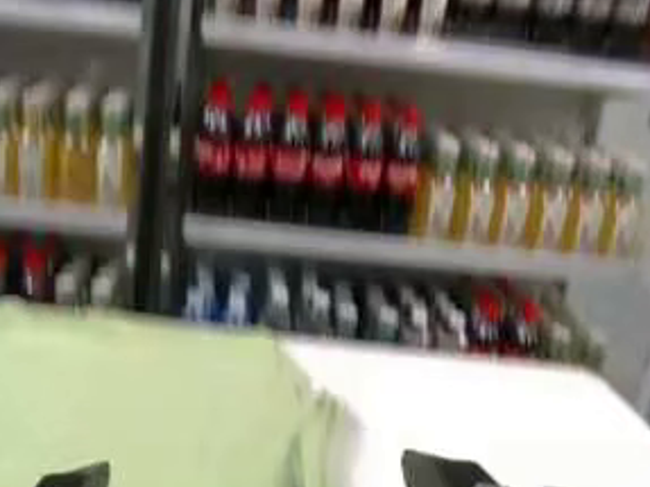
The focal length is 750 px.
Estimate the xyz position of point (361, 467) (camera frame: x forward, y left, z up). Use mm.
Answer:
(401, -19, -121)

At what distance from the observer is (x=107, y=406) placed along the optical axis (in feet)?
1.327

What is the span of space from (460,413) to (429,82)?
3.297ft

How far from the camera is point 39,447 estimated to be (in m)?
0.360

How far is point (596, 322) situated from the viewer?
157.9 cm

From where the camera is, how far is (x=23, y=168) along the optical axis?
1153mm

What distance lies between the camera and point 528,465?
0.433 meters

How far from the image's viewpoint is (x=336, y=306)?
115.6 cm

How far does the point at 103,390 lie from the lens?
0.418 metres

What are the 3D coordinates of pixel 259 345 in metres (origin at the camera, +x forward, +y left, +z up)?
(0.501, 0.045, -0.069)

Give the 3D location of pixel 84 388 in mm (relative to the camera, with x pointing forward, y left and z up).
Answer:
(416, 139, -83)

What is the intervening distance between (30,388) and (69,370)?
0.029 metres

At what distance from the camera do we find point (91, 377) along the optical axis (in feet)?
1.403

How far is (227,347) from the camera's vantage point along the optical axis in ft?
1.605
